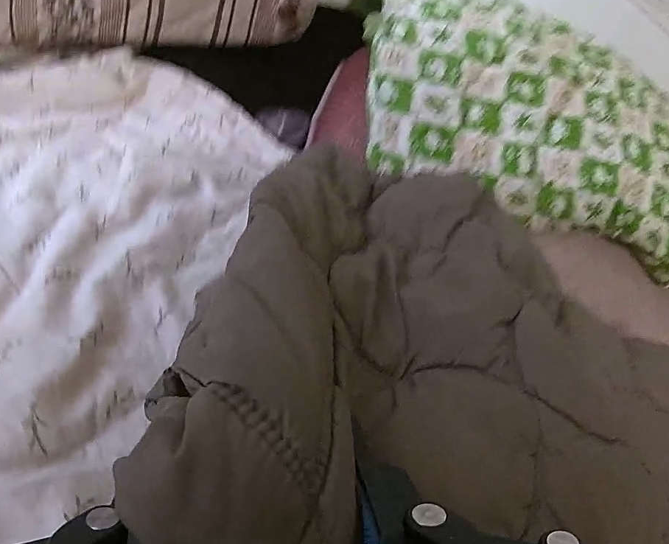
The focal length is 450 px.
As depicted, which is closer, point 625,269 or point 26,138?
point 26,138

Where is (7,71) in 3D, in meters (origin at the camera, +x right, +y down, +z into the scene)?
(-0.341, -0.231, 0.364)

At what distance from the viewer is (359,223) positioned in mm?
243

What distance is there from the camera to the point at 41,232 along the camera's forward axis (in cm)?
28.1

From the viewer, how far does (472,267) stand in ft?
0.777

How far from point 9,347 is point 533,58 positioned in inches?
20.80

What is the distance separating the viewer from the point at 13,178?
30.8cm

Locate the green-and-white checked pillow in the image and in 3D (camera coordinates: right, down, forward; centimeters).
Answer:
(547, 130), at (22.7, -15.0, 42.4)

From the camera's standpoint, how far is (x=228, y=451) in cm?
7.4

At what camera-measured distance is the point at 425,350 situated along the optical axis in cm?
18.5

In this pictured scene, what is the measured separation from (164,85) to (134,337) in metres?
0.328

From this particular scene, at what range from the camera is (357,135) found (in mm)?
482

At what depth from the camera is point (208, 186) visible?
1.331 feet

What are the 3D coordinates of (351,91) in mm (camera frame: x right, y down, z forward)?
(25, -213, 509)

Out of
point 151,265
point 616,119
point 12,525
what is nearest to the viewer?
point 12,525

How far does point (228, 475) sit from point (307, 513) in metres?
0.018

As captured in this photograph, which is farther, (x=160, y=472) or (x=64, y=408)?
(x=64, y=408)

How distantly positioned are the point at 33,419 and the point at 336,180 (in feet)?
0.690
